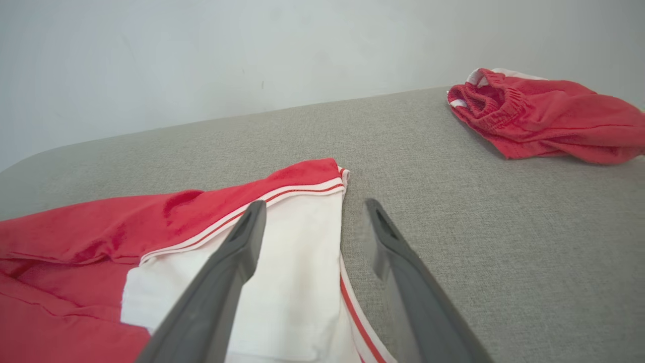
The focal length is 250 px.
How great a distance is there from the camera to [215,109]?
0.595m

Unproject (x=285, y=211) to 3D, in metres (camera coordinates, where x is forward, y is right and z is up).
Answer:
(0.198, -0.029, -0.008)

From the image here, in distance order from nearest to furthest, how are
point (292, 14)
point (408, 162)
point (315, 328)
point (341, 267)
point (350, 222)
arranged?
point (315, 328), point (341, 267), point (350, 222), point (408, 162), point (292, 14)

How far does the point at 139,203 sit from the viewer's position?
21.5 cm

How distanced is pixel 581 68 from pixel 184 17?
0.816 metres

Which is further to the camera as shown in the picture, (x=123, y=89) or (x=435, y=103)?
(x=123, y=89)

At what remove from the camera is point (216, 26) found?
1.593ft

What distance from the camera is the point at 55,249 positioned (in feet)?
0.661

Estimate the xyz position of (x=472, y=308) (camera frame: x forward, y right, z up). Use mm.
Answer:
(147, 90, -65)

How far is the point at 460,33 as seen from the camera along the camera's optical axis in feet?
1.539

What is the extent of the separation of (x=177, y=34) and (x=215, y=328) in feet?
2.075

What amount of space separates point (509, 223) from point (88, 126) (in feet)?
2.999

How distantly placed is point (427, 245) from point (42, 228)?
0.330 m

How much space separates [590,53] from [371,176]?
61.3 cm

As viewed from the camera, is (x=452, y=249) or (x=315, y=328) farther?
(x=452, y=249)

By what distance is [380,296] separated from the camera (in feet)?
0.521

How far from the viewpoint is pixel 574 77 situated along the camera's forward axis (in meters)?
0.497

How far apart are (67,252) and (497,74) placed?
449mm

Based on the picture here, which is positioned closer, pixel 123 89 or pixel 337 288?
pixel 337 288

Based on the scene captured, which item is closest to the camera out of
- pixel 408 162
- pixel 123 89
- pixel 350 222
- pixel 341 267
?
pixel 341 267

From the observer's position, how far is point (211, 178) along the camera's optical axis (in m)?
0.271

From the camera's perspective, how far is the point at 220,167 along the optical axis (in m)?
0.284

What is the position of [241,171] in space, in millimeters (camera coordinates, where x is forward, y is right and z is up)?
(271, -88, 32)
